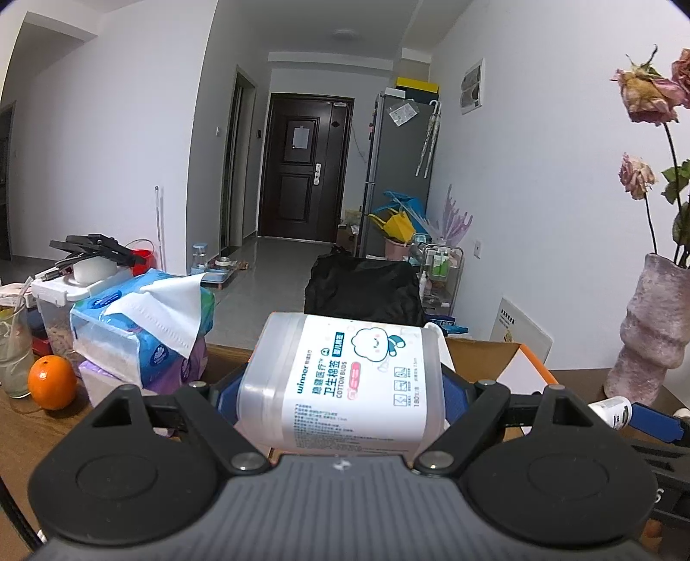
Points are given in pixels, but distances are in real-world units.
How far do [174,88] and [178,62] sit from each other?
24.1cm

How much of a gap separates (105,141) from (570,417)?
3.160 metres

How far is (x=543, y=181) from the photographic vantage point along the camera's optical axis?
1.050m

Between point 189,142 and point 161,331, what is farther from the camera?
point 189,142

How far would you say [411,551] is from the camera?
0.118 ft

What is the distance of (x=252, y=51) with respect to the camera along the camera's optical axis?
2869 mm

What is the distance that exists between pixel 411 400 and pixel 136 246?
9.470ft

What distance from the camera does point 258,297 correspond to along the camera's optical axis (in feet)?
8.176

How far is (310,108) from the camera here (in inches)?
157.09

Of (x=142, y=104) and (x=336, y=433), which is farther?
(x=142, y=104)

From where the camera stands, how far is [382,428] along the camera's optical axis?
0.109m

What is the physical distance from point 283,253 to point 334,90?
2.387 metres

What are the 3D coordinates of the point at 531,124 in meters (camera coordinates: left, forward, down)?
(-0.816, 1.101, -0.713)

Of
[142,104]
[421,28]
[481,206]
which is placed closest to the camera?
[481,206]

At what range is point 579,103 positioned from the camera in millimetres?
763

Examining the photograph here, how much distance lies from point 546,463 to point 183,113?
2736mm

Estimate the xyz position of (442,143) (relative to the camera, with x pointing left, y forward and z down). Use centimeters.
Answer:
(-81.5, 240.1, -119.4)

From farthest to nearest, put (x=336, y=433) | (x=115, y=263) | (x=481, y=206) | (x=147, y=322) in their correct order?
(x=481, y=206), (x=115, y=263), (x=147, y=322), (x=336, y=433)

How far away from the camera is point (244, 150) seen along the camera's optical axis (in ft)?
11.500

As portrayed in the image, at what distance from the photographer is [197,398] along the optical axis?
0.087 meters

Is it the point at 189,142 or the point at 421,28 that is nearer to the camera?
the point at 189,142

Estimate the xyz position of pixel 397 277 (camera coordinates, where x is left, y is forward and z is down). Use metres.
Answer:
(-0.236, 1.413, -0.047)

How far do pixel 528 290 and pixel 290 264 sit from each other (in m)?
2.660
